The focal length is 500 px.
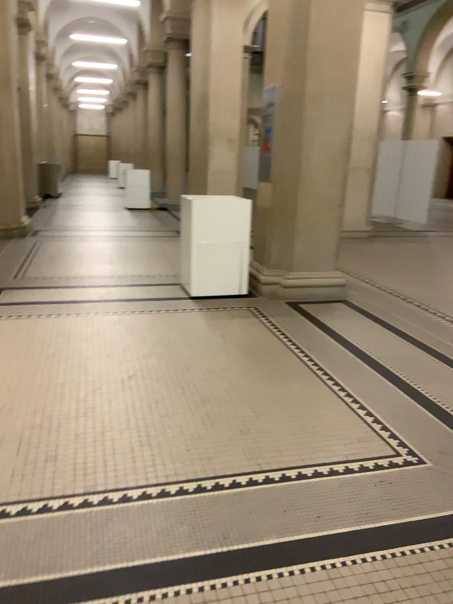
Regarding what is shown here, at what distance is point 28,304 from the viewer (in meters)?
4.65

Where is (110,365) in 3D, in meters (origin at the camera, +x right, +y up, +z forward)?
(-0.79, -0.44, 3.41)

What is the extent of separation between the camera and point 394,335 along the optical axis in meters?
4.22

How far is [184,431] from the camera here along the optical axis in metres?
2.63

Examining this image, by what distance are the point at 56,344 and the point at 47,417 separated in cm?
112

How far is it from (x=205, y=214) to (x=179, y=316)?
3.54 feet

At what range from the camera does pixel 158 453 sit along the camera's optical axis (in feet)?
8.00

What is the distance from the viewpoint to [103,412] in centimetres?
279

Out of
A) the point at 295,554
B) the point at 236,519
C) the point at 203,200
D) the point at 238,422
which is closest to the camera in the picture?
the point at 295,554

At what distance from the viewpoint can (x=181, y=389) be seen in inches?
123

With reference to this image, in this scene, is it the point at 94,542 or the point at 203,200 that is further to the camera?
the point at 203,200

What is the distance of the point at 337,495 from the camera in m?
2.18

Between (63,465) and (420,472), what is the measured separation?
5.45 ft

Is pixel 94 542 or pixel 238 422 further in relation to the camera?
pixel 238 422

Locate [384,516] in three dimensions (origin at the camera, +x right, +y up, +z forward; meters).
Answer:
(0.64, -0.88, 2.06)

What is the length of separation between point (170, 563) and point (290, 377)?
1.74 metres

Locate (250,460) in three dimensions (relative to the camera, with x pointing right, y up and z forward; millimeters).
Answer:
(108, -765, 2408)

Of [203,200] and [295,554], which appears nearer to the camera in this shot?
[295,554]

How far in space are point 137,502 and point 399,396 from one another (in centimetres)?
179

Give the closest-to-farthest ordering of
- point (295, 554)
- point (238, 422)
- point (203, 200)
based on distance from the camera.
point (295, 554)
point (238, 422)
point (203, 200)

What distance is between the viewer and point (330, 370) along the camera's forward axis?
3.48 metres

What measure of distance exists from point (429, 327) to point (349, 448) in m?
2.26

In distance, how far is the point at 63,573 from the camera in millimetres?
1718
